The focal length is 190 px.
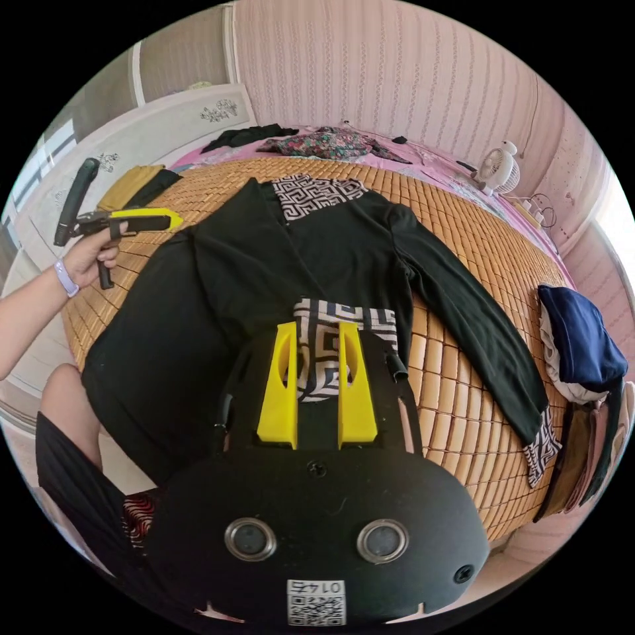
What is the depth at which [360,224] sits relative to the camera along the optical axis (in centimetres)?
27.0

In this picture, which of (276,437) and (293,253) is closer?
(276,437)

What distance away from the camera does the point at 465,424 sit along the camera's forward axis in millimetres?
148

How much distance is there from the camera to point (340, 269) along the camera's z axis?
8.92 inches

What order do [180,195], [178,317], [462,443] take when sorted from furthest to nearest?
[180,195] → [178,317] → [462,443]

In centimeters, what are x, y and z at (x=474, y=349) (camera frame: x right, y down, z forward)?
(18.9, 3.0, 17.4)

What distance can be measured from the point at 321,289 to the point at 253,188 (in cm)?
31.3

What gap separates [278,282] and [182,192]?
1.867 ft

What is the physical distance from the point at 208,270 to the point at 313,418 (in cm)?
21.9

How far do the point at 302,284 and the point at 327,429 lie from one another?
0.510ft

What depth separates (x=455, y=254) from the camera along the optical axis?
262 millimetres

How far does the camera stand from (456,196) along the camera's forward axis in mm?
389

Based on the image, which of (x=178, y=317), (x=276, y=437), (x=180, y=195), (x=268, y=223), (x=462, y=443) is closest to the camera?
(x=276, y=437)

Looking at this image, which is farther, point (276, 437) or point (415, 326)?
point (415, 326)

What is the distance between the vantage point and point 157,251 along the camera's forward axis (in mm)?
239

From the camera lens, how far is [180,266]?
0.224 m

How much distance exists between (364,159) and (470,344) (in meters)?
0.651

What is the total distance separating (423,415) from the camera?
0.156 m

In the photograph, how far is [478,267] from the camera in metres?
0.253

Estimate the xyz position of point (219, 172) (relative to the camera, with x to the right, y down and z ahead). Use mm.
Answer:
(-330, -510, 451)

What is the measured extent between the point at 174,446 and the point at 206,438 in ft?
0.138

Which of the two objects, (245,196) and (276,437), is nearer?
(276,437)

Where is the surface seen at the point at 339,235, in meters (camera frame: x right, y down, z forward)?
(0.033, -0.130, 0.255)
